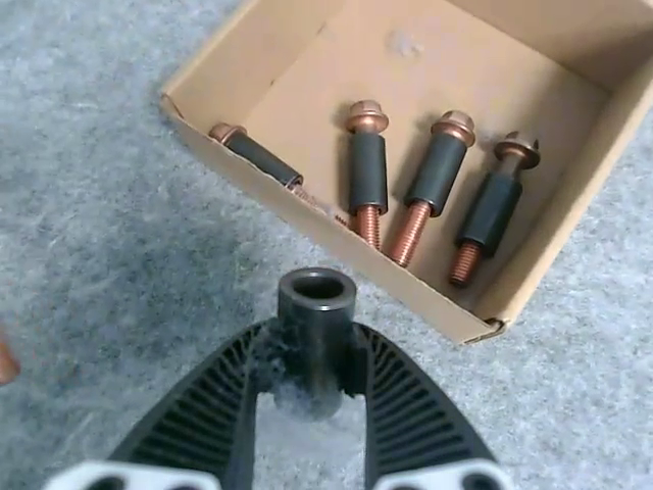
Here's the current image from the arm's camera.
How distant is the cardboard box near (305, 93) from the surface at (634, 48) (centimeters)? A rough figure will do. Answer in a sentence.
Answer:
The Euclidean distance from the surface at (634, 48) to the cardboard box near (305, 93) measures 15 centimeters.
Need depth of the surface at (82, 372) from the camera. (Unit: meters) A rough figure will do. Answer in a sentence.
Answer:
The estimated depth of the surface at (82, 372) from the camera is 0.19 meters.
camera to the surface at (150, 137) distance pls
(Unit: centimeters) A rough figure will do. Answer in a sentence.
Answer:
The camera is separated from the surface at (150, 137) by 22 centimeters.
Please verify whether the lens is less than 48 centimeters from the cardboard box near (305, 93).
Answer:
Yes.
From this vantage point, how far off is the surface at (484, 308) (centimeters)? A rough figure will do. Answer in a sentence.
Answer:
The camera sees the surface at (484, 308) at a depth of 18 centimeters.
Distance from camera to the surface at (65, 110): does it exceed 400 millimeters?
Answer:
No.
